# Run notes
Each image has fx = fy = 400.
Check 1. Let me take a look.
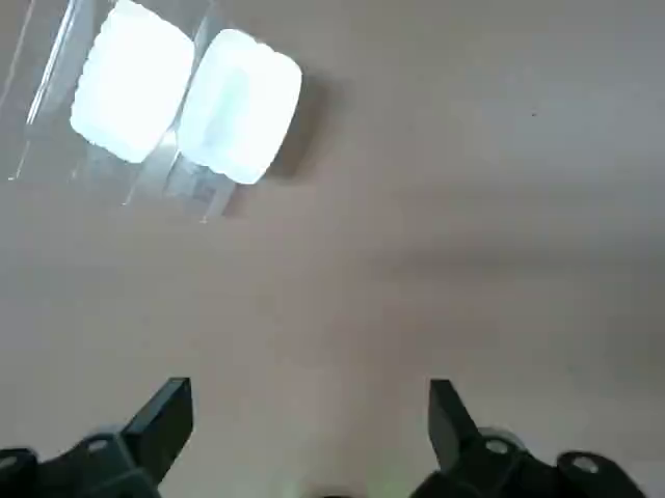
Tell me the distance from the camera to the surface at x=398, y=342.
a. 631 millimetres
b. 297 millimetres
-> a
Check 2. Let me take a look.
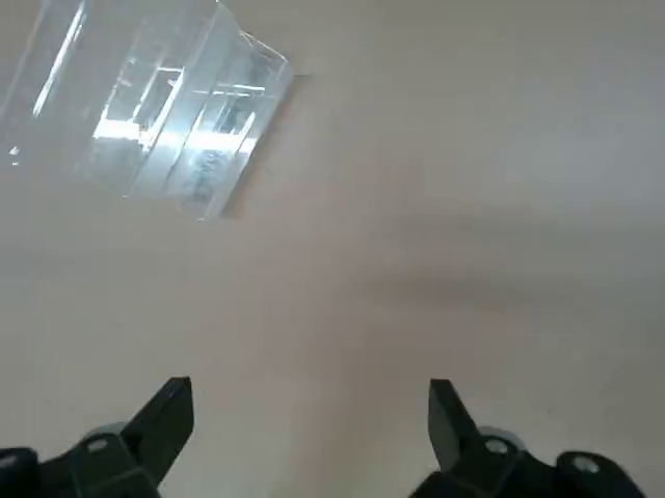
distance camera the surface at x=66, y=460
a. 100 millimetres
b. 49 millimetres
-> a
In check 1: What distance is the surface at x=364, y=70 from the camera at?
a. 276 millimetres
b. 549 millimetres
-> b
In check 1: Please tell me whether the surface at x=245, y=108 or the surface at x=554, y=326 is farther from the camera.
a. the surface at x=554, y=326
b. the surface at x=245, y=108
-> a
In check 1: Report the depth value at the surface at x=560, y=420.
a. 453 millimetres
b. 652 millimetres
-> b
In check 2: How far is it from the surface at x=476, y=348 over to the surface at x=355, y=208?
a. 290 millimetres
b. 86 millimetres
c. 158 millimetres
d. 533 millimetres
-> a
